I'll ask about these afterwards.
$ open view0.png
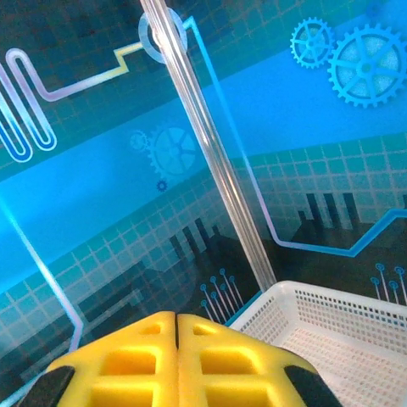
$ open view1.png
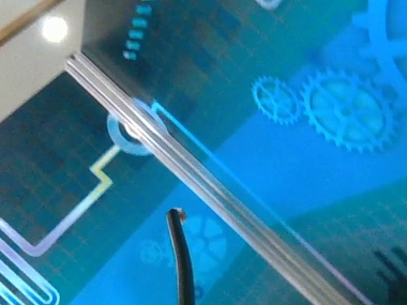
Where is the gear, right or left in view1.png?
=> right
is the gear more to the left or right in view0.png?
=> right
